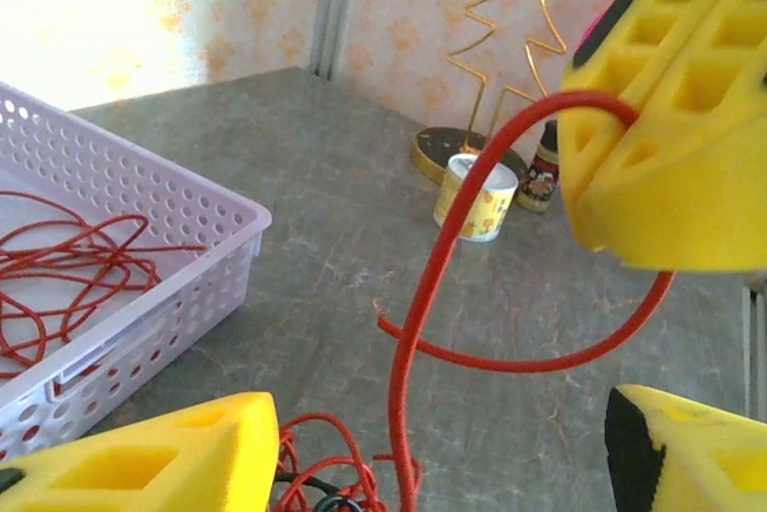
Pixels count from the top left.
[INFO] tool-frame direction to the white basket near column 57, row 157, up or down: down
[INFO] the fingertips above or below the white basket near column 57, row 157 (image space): below
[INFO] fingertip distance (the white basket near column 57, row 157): 45 centimeters
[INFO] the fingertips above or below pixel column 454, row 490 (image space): above
